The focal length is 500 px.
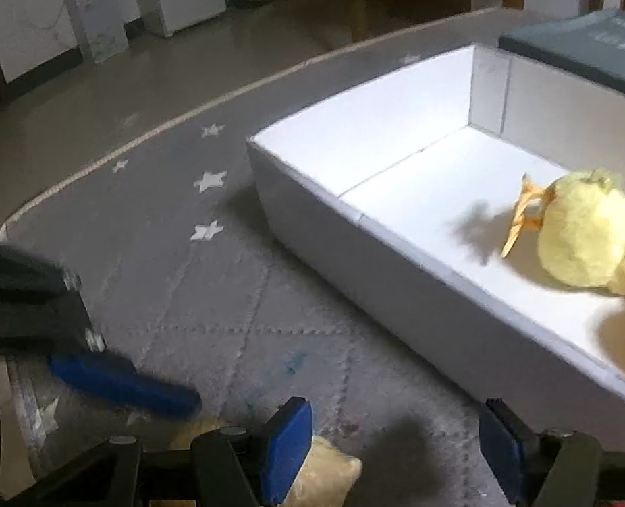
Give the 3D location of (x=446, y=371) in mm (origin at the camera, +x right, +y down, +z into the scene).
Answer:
(58, 51, 209)

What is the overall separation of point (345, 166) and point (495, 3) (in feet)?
7.725

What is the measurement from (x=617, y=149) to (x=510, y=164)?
0.076 meters

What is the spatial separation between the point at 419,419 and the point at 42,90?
3574 mm

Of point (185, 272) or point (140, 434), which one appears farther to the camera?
point (185, 272)

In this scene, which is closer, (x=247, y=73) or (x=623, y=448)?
(x=623, y=448)

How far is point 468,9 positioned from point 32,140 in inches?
92.63

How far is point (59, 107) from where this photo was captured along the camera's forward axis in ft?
8.468

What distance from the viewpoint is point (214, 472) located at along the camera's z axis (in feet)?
0.266

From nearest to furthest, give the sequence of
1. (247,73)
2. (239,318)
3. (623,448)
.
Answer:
(623,448), (239,318), (247,73)

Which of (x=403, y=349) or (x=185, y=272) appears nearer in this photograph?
(x=403, y=349)

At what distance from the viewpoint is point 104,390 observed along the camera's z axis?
0.171 metres

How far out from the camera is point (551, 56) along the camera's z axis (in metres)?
0.304

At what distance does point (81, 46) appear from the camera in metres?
3.125

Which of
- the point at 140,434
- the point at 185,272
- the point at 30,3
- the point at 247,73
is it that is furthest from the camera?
the point at 30,3

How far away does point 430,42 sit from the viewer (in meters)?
0.529

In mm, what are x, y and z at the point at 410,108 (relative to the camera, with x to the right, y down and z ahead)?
(62, -97, 318)

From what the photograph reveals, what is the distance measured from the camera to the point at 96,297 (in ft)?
0.967

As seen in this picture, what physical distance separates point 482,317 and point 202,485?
11.7 cm

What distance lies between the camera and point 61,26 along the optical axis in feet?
9.873

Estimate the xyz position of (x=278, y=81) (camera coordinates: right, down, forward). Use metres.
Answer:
(-0.039, -0.176, 0.494)

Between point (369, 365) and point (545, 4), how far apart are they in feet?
7.593

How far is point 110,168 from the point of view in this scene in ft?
1.382
